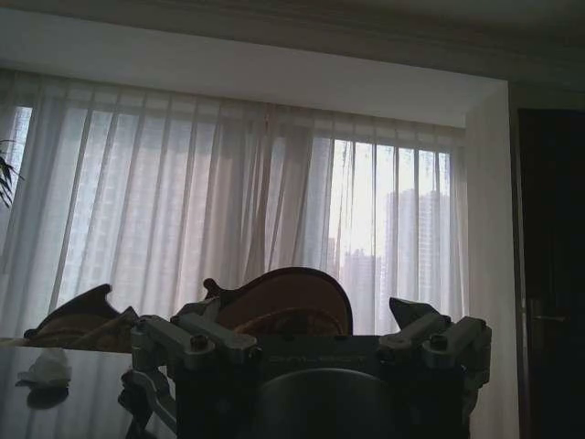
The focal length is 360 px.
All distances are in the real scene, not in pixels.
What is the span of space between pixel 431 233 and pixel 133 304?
7.583 ft

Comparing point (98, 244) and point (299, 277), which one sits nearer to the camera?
point (299, 277)

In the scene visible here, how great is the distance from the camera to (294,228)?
9.003 feet

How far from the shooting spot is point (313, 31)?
200.0 cm

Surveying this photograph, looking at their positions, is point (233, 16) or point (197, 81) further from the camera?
point (197, 81)

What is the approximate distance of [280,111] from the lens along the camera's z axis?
9.529 ft

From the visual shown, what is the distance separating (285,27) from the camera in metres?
1.99

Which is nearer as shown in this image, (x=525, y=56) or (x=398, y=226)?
(x=525, y=56)

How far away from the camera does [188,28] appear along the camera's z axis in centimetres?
192.7

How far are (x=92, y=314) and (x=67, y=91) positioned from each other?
1.83m

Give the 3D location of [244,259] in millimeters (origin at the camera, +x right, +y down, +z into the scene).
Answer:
(-324, 281, 2638)

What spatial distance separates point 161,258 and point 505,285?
2.20 m

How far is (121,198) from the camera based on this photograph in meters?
2.61

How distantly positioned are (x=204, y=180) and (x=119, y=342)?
4.703ft

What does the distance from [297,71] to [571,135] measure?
1.56 metres

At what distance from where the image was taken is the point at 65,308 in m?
1.85

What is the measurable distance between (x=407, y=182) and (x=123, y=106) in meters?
2.31

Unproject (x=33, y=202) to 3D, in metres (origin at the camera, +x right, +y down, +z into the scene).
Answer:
(-1.830, -0.132, 2.541)

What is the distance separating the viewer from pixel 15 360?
59.1cm

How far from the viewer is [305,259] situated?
8.898ft

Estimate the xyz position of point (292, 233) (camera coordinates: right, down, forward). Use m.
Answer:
(0.026, 0.096, 2.734)
